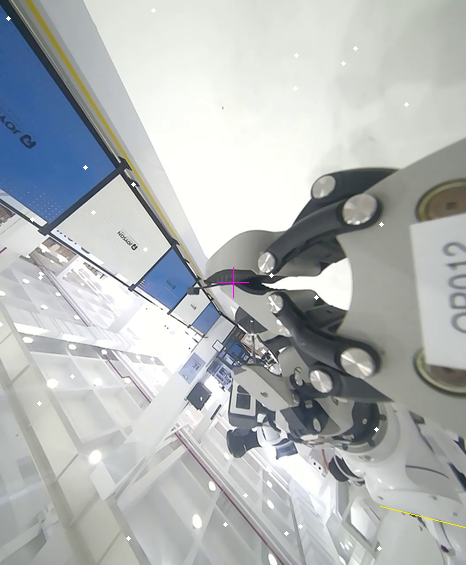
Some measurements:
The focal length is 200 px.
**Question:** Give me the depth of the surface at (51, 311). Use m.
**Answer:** 5.04

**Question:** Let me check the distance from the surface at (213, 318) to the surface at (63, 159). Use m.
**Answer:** 4.05

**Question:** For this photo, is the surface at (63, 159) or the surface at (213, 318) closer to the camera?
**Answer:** surface at (63, 159)

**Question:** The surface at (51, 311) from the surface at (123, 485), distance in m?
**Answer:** 4.15

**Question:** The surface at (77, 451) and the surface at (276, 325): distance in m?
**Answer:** 4.38

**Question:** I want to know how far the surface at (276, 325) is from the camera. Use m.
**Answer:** 0.09

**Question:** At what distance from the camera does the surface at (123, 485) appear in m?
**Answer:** 2.95

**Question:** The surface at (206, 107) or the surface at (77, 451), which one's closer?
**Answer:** surface at (206, 107)

